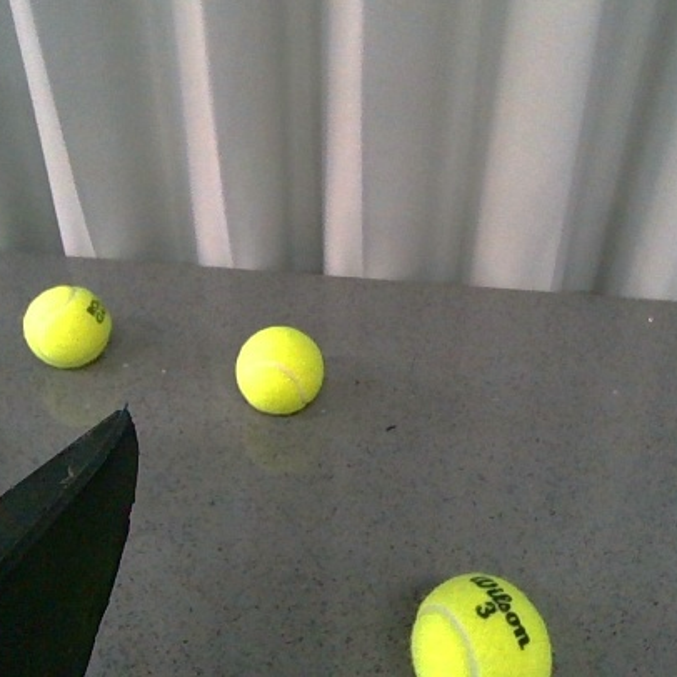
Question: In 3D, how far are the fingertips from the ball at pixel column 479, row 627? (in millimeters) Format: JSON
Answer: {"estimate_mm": 245}

